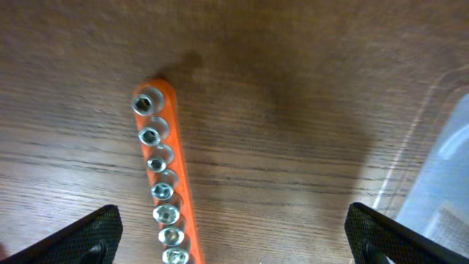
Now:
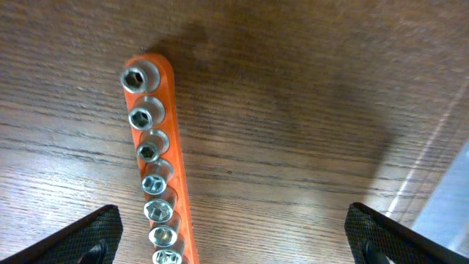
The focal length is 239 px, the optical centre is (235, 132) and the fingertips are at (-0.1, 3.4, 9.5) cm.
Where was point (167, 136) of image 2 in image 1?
[172, 149]
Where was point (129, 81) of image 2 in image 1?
[139, 105]
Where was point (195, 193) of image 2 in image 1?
[198, 198]
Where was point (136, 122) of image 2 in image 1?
[146, 140]
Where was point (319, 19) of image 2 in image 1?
[298, 45]
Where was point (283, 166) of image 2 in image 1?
[276, 171]
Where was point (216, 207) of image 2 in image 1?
[218, 210]
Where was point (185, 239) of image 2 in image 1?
[191, 239]
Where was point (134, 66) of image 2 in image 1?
[142, 93]
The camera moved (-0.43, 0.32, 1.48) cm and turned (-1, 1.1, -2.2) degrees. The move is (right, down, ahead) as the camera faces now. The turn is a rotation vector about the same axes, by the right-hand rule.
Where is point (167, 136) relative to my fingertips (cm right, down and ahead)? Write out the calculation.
Same point in image 1: (172, 149)
Lens distortion: small
Corrected for the turn = (172, 149) rotated by (1, -1.1, 2.2) degrees = (167, 142)
Parallax in y = 142 − 136 = 6 px, too small to triangulate
Estimated depth ≈ 9.4 cm
Right of the camera = (x − centre x) × depth / focal length = (167 − 235) × 9.4 / 239 = -2.7 cm
Down from the camera = (y − centre y) × depth / focal length = (136 − 132) × 9.4 / 239 = 0.2 cm
From the fingertips = (right, down, depth) − fingertips = (-2.7, 0.2, 9.4) − (-0.1, 3.4, 9.5) = (-2.6, -3.2, -0.1) cm
Between the fingers? no
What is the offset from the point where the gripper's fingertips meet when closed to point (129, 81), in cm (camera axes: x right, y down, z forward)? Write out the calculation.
Same point in image 1: (139, 105)
Lens distortion: small
Corrected for the turn = (139, 105) rotated by (1, -1.1, 2.2) degrees = (135, 97)
Parallax in y = 97 − 81 = 16 px
Pixels from centre = 97 − 132 = -35 px
Depth = (focal length × move down − pixels from centre × move ahead) / parallax = (239 × 0.32 − (-35) × 1.48) / 16 = (76.48 − (-51.8)) / 16 = 128.28 / 16 = 8.0 cm
Right of the camera = (x − centre x) × depth / focal length = (129 − 235) × 8.0 / 239 = -3.5 cm
Down from the camera = (y − centre y) × depth / focal length = (81 − 132) × 8.0 / 239 = -1.7 cm
From the fingertips = (right, down, depth) − fingertips = (-3.5, -1.7, 8.0) − (-0.1, 3.4, 9.5) = (-3.4, -5.1, -1.5) cm
Between the fingers? no
